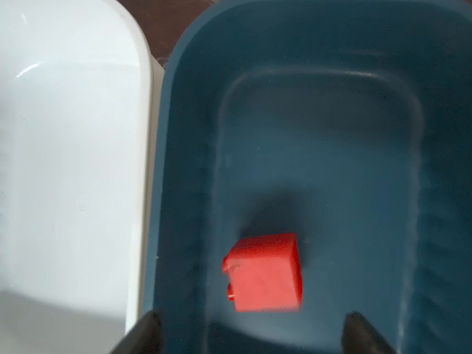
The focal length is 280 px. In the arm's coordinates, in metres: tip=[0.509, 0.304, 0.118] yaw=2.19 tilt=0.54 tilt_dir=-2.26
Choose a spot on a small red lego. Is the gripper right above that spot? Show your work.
Small red lego: pixel (265, 272)
Where the gripper would land: (262, 270)
Error right in the image ≈ 0.002 m
Error up in the image ≈ -0.001 m
Image right, in the arm's axes = (cos(yaw), sin(yaw)) = (cos(2.19), sin(2.19)) = (-0.580, 0.814)
Image up, in the arm's axes = (-sin(yaw), cos(yaw)) = (-0.814, -0.580)
Move = error right × image right + error up × image up = 0.002 × (-0.580, 0.814) + (-0.001) × (-0.814, -0.580) = (0.000, 0.002) m
New position = tip + move = (0.509, 0.304) + (0.000, 0.002) = (0.509, 0.306) m
Distance to move = √(0.000² + 0.002²) = 0.002 m
Lined up (within 0.02 m)? 0.002 < 0.02, so yes
